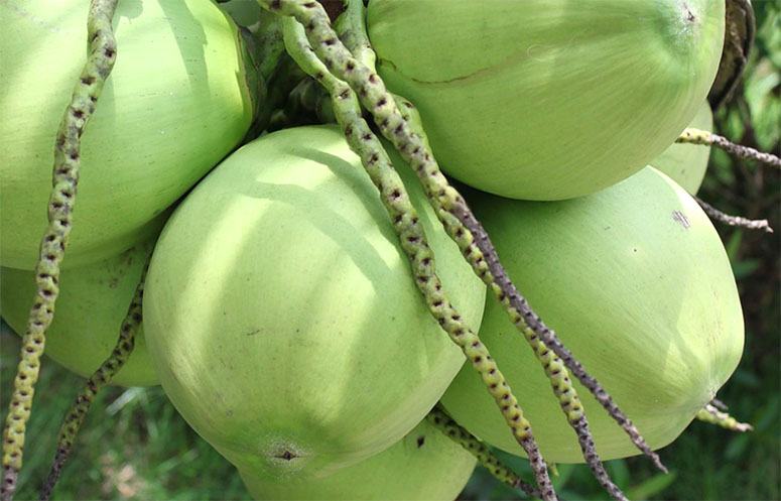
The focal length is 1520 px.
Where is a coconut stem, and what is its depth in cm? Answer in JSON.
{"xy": [533, 341], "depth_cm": 80.5}
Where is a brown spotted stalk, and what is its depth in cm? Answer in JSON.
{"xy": [734, 219], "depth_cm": 97.0}
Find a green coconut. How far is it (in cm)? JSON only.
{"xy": [298, 308], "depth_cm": 79.1}
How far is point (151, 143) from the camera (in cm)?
84.2
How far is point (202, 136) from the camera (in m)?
0.865
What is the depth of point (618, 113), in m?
0.817
